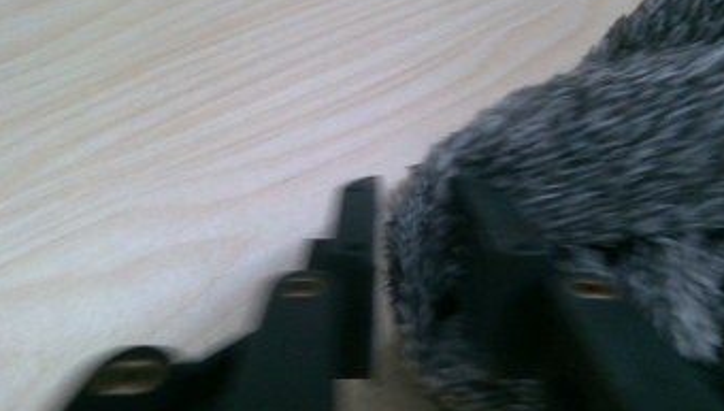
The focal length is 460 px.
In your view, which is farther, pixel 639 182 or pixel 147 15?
pixel 147 15

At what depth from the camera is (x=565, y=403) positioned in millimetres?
64

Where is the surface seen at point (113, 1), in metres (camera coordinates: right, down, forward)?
(-0.101, -0.083, 0.189)

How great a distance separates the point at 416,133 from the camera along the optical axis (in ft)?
0.555

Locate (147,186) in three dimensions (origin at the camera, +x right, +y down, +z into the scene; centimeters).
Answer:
(-6.7, -0.6, 14.8)

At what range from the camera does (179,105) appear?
6.52 inches

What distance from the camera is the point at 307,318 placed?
0.064 meters

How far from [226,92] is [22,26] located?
0.084 metres

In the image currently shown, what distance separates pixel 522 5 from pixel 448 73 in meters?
0.065

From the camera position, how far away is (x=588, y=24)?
0.213 m

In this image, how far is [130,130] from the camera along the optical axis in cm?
15.8

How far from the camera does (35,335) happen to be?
0.124m

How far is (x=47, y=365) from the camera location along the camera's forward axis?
12.1 cm

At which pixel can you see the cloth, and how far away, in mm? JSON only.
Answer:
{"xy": [654, 130], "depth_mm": 90}

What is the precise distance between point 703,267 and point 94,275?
0.150m

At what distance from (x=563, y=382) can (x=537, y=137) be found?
51 mm

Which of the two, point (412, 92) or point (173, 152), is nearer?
point (173, 152)

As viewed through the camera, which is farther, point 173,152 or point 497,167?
point 173,152
